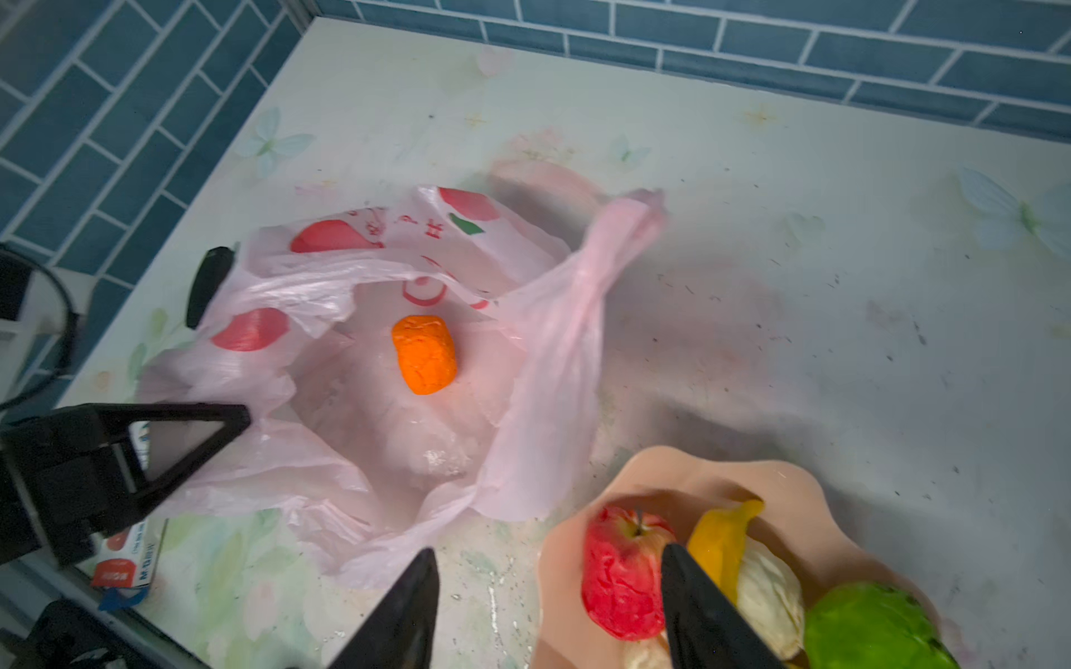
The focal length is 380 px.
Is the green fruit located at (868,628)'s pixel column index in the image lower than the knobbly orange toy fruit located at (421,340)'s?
no
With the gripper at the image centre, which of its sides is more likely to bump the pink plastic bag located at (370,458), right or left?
left
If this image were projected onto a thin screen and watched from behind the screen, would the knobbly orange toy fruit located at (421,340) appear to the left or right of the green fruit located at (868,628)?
right
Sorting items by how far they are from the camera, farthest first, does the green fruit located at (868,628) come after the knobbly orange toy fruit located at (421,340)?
yes
